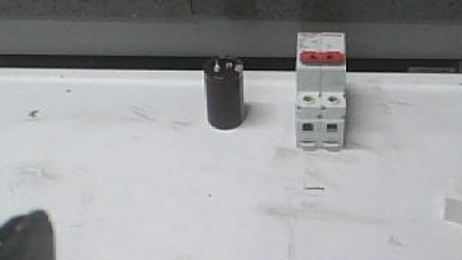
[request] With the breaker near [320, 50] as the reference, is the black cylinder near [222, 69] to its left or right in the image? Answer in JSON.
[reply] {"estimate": "left"}
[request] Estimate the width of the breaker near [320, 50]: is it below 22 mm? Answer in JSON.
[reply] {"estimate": false}
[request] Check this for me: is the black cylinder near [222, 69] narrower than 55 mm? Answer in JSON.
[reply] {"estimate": true}
